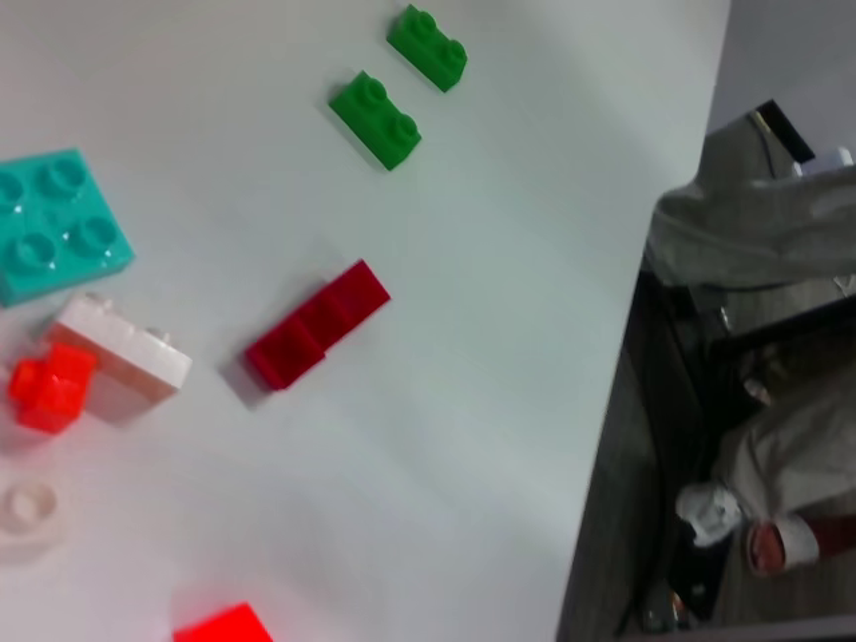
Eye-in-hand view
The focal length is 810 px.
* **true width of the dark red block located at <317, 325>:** 1.5 centimeters.
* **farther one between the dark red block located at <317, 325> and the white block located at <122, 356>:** The dark red block.
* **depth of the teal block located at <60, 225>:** 19.7 centimeters.
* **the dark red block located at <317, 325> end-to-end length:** 4.8 centimeters.
